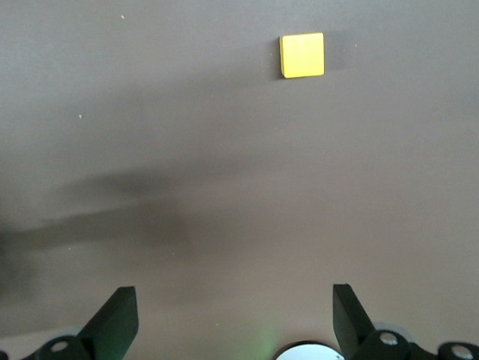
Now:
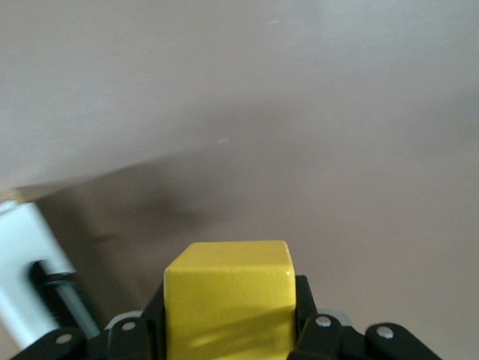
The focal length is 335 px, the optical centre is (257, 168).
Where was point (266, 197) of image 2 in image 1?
[121, 166]
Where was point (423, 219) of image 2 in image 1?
[254, 199]
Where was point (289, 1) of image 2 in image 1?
out of view
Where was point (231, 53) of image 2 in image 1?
[86, 35]
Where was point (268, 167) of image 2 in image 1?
[121, 140]
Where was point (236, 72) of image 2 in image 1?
[91, 54]
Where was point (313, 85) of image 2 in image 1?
[159, 74]
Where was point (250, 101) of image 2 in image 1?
[104, 81]
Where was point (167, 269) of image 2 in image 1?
moved
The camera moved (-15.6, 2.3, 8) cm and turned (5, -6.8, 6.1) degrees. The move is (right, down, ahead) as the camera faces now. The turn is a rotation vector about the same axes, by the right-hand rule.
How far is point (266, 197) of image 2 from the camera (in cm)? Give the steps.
Match in image 1: (121, 166)
Lens distortion: small
With the camera's turn undone = (121, 166) rotated by (-5, 6.8, -6.1) degrees = (167, 207)
Disparity in x = 167 - 266 = -99 px
Pixels from centre = 167 - 257 = -90 px
Depth = (focal length × move right - pixels from centre × move ahead) / disparity = (335 × (-15.6) - (-90) × 8) / (-99) = (-5226 - (-720)) / (-99) = -4506 / (-99) = 45.5 cm
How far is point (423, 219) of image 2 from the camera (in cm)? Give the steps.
Match in image 1: (254, 199)
Lens distortion: small
With the camera's turn undone = (254, 199) rotated by (-5, 6.8, -6.1) degrees = (299, 227)
Disparity in x = 299 - 423 = -124 px
Pixels from centre = 299 - 257 = 42 px
Depth = (focal length × move right - pixels from centre × move ahead) / disparity = (335 × (-15.6) - 42 × 8) / (-124) = (-5226 - 336) / (-124) = -5562 / (-124) = 44.9 cm
